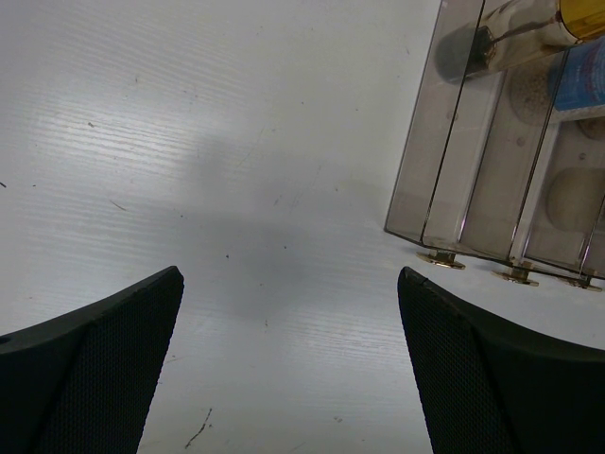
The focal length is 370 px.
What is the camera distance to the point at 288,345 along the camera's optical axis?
318mm

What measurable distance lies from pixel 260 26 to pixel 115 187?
0.156 m

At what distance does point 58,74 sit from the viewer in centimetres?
24.1

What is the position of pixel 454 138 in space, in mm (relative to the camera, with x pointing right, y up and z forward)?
(134, 81, 326)

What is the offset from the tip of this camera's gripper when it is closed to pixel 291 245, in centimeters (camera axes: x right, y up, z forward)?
(-0.3, 0.4, 15.4)

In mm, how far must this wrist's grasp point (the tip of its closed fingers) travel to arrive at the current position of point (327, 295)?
177

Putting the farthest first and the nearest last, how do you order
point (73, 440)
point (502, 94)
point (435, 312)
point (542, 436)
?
point (502, 94) → point (435, 312) → point (73, 440) → point (542, 436)

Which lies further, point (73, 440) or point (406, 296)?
point (406, 296)

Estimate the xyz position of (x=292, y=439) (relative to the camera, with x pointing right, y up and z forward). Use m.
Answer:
(-0.009, -0.190, 0.335)

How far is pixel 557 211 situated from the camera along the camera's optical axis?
370 millimetres

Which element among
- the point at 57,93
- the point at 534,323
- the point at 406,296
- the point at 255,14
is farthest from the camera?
the point at 534,323

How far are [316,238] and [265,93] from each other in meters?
0.120

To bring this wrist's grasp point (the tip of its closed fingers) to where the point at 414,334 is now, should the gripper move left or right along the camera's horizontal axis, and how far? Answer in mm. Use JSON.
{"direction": "right", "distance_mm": 43}

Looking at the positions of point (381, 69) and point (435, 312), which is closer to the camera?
point (435, 312)

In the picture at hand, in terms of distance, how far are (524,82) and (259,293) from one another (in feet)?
0.955

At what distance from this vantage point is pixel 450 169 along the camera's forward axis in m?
0.330

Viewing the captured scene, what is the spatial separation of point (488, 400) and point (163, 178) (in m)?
0.250

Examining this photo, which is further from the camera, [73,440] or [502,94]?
[502,94]

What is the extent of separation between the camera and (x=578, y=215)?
379mm

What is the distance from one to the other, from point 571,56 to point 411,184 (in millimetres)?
150

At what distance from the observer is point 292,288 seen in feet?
1.017

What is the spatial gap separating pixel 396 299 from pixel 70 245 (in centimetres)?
26.7

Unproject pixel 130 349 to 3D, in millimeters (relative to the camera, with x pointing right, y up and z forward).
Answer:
(-49, -34, 106)

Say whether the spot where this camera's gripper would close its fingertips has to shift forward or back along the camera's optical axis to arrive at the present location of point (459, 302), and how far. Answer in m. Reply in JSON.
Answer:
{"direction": "back", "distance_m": 0.045}

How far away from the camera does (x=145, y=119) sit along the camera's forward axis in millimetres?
259

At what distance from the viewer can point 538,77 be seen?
30.6cm

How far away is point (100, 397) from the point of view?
0.298 feet
